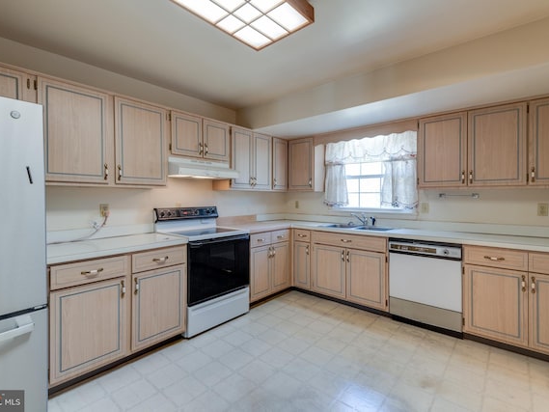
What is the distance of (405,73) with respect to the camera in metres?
2.36

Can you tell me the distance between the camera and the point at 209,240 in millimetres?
2586

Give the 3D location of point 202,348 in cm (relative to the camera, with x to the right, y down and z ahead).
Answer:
(-63, 124, 230)

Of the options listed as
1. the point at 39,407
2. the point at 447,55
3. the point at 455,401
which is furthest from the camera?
the point at 447,55

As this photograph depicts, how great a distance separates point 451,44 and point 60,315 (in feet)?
11.2

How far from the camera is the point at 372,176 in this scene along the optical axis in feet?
11.7

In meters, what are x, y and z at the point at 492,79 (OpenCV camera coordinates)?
(1.63, -0.95, 2.06)

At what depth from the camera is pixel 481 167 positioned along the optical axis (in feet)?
8.61

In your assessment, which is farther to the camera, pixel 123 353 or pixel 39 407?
pixel 123 353

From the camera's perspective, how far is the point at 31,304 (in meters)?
1.34

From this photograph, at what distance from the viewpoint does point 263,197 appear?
4164 millimetres

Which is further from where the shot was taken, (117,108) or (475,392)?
(117,108)

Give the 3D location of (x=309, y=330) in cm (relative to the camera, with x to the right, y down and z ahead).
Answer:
(33, 122, 264)

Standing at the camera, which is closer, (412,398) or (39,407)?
(39,407)

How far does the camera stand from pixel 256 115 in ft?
11.6

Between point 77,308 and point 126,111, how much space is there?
1.60m

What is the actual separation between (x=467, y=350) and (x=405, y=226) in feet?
4.51

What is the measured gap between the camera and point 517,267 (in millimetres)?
2240

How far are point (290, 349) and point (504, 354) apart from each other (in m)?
1.75

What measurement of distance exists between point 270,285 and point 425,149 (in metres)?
2.36

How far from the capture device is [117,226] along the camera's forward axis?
249 centimetres

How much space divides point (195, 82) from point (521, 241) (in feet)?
11.0

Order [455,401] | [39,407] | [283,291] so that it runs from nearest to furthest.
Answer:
[39,407] → [455,401] → [283,291]
